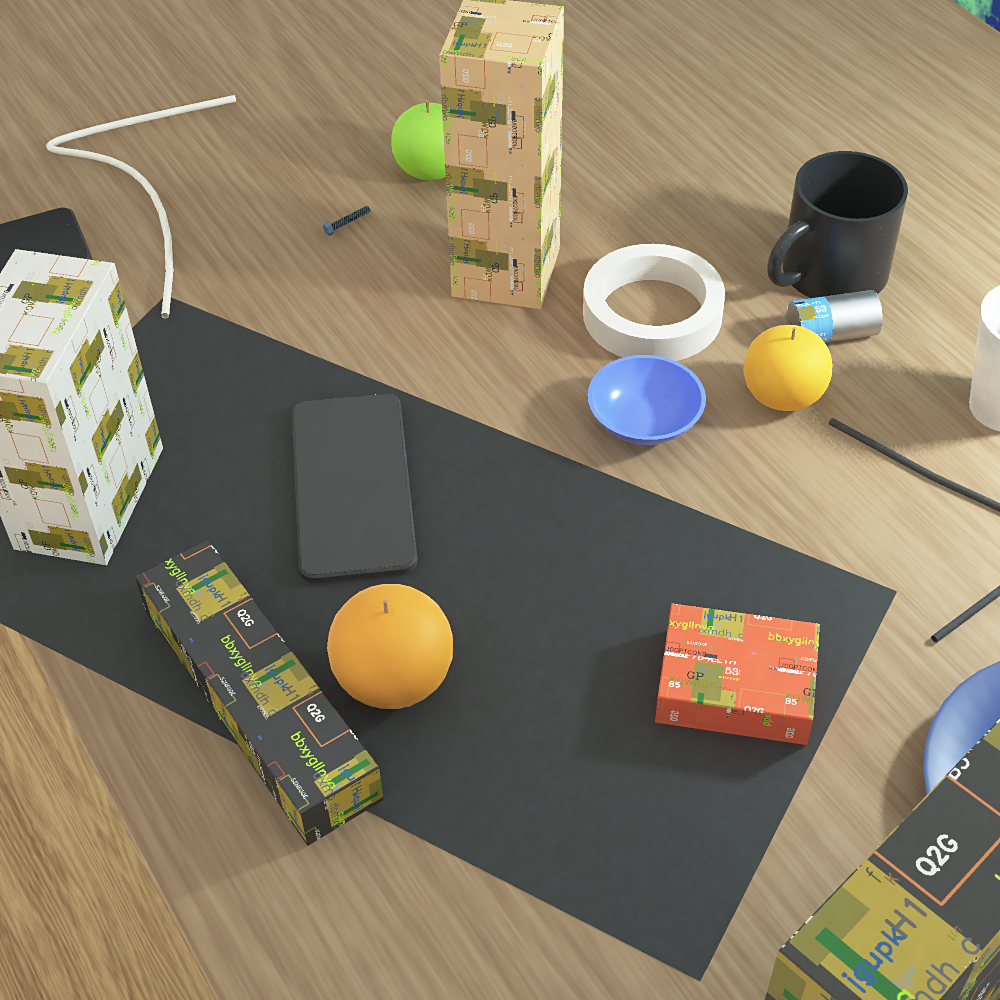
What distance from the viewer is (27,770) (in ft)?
6.60

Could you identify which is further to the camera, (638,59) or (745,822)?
(638,59)

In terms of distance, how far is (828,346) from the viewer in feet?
3.79

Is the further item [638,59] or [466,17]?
[638,59]

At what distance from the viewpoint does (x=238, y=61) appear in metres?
1.40

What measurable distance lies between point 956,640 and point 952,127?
0.53 metres

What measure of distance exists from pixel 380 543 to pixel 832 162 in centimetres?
45.2

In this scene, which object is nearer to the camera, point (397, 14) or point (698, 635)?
point (698, 635)

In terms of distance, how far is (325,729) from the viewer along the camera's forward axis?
2.974 feet

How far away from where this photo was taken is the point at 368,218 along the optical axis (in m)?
1.26

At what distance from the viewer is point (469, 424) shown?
1.11m

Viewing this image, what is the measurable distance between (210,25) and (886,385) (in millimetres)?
707

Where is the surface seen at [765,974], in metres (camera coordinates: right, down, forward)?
(0.141, 0.253, 0.848)

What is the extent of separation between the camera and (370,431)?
3.597 feet

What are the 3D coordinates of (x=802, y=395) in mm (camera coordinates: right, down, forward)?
(206, -71, 1082)

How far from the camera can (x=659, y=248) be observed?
1.19m

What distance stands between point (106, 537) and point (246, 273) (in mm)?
281
